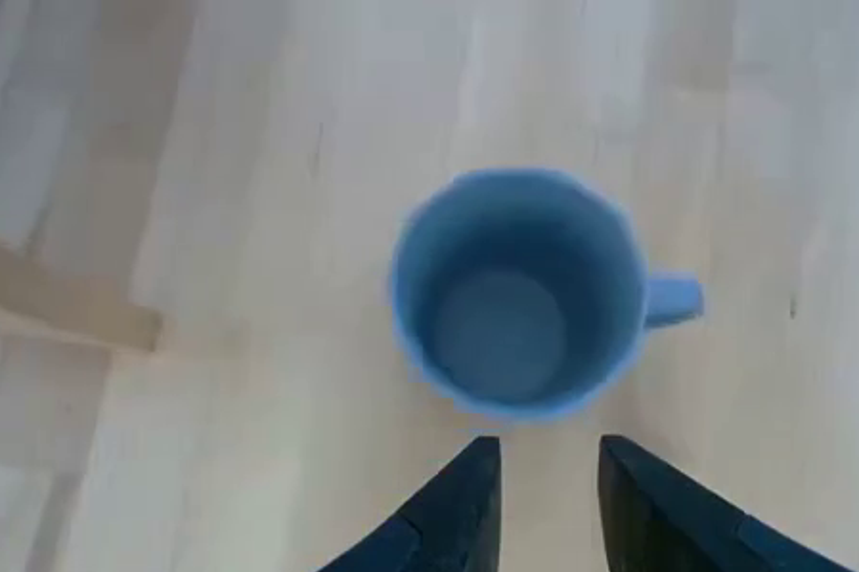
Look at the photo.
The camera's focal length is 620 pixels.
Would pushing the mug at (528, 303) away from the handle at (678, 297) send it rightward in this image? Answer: No
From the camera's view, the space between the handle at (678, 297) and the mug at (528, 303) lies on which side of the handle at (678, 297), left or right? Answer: Left
